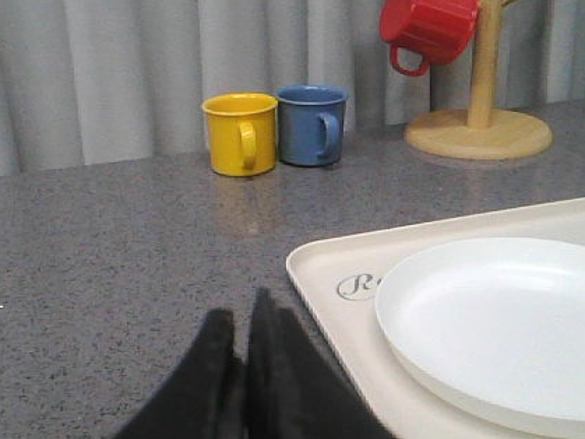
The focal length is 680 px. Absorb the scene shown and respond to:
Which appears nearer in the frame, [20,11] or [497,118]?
[20,11]

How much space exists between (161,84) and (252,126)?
5.77 inches

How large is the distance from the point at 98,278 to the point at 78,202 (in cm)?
16.6

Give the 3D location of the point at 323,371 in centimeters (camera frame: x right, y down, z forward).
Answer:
(0.4, 2.1, 9.6)

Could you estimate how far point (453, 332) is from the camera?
1.386 feet

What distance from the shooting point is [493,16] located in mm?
703

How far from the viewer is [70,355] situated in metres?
0.412

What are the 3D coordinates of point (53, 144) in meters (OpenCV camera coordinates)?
(-0.258, -0.081, 0.727)

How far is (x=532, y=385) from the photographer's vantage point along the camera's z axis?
37.4 centimetres

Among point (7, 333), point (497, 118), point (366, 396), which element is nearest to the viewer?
point (366, 396)

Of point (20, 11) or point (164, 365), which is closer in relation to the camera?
point (164, 365)

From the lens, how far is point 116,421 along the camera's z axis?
35.7 cm

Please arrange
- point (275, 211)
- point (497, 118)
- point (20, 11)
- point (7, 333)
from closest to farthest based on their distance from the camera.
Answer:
point (7, 333) → point (275, 211) → point (20, 11) → point (497, 118)

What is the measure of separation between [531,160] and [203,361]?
2.147 feet

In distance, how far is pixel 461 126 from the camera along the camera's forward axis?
2.526 ft

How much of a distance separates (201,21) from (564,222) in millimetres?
411

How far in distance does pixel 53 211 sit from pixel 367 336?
343 mm

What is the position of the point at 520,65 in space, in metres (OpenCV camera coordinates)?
(0.277, -0.189, 0.852)

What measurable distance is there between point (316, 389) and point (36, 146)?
2.287 feet

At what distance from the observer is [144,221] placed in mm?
599

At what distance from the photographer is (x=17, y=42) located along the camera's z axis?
676 mm

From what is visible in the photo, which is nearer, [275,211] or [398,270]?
[398,270]

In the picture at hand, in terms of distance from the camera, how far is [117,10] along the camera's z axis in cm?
68.7
